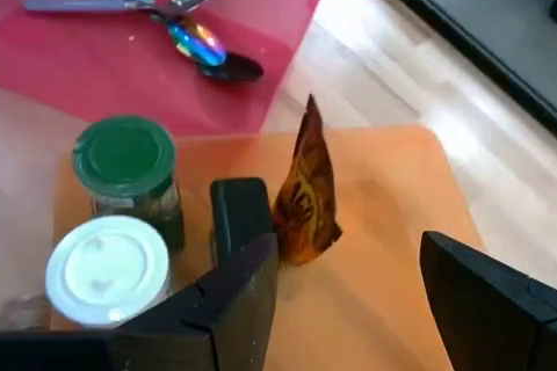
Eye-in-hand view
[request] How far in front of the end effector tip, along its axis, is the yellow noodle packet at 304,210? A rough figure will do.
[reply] 11 cm
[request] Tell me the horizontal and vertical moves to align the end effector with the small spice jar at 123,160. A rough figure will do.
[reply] 10 cm to the left / 1 cm up
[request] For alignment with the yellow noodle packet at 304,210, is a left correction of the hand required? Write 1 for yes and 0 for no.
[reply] 1
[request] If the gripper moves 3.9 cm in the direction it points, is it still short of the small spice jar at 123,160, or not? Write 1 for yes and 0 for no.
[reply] 1
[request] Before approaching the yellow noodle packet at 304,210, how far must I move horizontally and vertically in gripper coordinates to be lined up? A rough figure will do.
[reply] 2 cm to the left / 3 cm down
